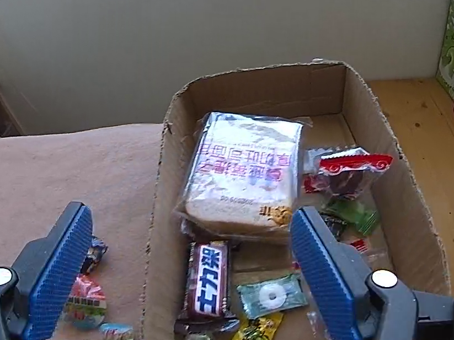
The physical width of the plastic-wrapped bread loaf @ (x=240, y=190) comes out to 3.2 inches.
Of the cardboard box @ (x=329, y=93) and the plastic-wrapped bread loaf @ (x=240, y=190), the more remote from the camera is the cardboard box.
